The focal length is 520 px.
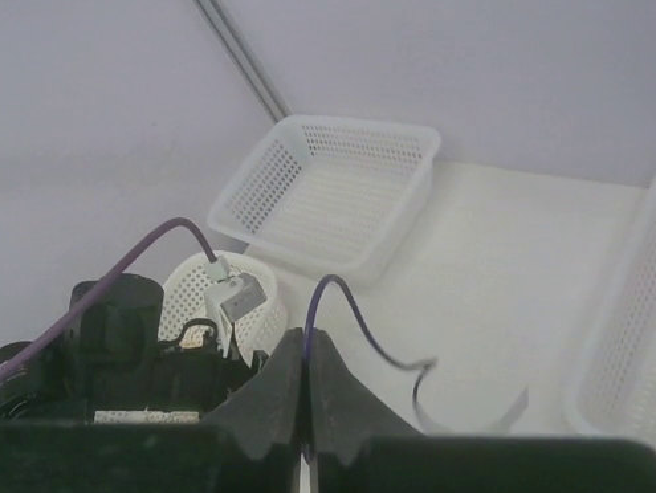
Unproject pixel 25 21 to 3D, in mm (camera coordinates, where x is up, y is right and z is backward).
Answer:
(292, -394, -673)

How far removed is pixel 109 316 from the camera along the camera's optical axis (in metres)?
0.396

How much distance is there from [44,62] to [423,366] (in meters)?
0.650

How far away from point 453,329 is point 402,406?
0.400 ft

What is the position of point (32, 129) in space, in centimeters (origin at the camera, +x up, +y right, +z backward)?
(16.2, -40.8, -70.4)

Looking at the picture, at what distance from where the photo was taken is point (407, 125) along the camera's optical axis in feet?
2.640

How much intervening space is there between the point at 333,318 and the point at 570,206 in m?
0.365

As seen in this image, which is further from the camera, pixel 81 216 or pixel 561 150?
pixel 81 216

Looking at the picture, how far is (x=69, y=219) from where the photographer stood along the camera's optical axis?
0.767 meters

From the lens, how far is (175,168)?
2.898 ft

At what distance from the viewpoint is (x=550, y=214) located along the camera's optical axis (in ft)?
2.370

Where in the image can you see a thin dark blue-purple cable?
[355, 313]

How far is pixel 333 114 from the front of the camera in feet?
3.060

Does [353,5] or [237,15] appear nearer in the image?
[353,5]

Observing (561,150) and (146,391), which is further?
(561,150)

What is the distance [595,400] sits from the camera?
1.640ft

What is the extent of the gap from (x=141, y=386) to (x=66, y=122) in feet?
1.601

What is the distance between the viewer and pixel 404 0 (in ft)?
2.129
